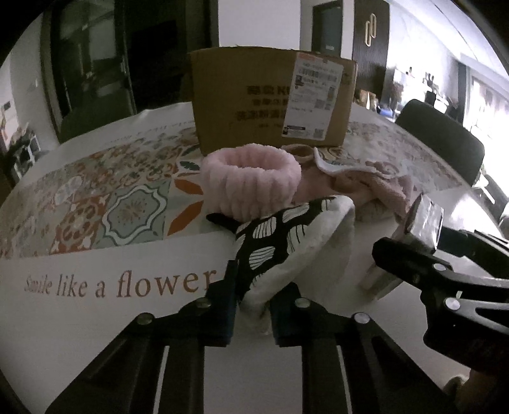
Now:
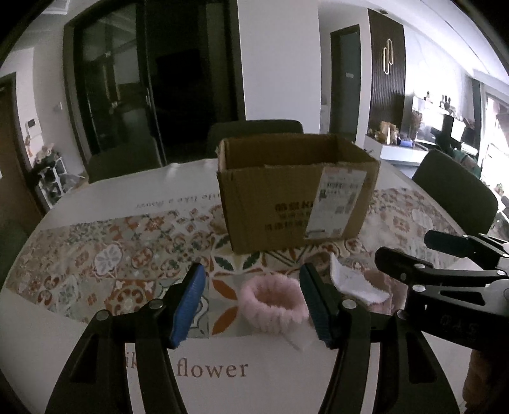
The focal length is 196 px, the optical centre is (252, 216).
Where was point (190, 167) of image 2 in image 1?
[162, 110]
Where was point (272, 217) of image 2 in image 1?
[244, 102]
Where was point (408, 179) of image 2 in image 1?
[390, 122]
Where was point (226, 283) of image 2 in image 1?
[191, 181]
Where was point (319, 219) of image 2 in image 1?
[298, 112]
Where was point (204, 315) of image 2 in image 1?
[160, 214]
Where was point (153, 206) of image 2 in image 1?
[121, 140]
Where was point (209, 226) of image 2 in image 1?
[176, 142]
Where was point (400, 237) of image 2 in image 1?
[388, 155]
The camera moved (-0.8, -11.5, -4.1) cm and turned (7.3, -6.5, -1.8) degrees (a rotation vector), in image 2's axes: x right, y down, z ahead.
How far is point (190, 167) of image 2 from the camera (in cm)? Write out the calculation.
Match in image 1: (162, 110)
Lens distortion: too large to triangulate
Estimated depth ~ 62.1 cm
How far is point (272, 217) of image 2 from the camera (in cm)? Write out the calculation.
Match in image 1: (244, 102)
Lens distortion: too large to triangulate
Estimated depth ~ 27.3 cm
